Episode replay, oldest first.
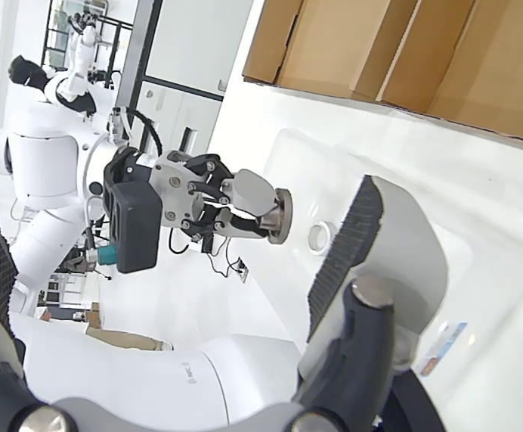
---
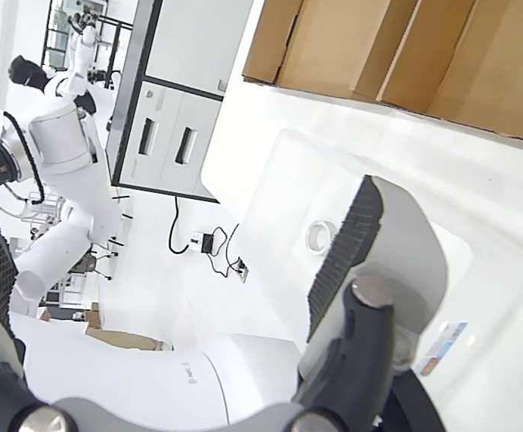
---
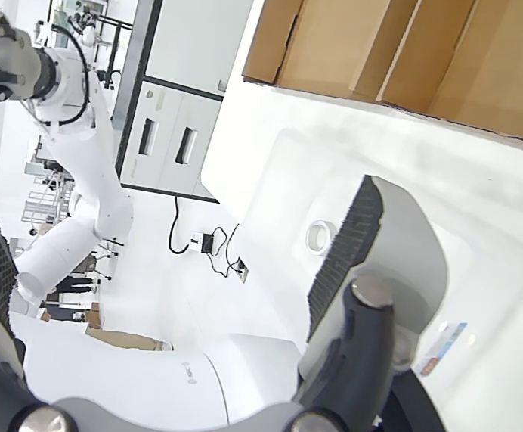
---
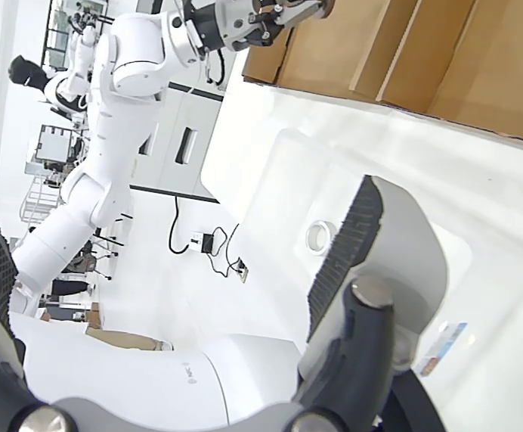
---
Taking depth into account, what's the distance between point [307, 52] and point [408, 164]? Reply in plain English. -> Estimated: 30.0 centimeters.
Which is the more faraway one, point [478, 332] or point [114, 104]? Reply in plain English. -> Point [114, 104] is deeper.
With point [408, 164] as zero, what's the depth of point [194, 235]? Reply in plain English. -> The gap is 245.3 centimeters.
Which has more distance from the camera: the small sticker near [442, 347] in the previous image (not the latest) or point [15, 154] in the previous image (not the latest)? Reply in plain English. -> point [15, 154] in the previous image (not the latest)
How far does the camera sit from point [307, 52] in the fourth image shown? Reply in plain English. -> 62.9 centimeters, roughly.
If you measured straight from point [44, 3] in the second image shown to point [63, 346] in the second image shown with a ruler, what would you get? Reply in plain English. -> Estimated: 640.6 centimeters.
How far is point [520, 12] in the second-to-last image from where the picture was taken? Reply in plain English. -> Somewhere near 35.7 centimeters.
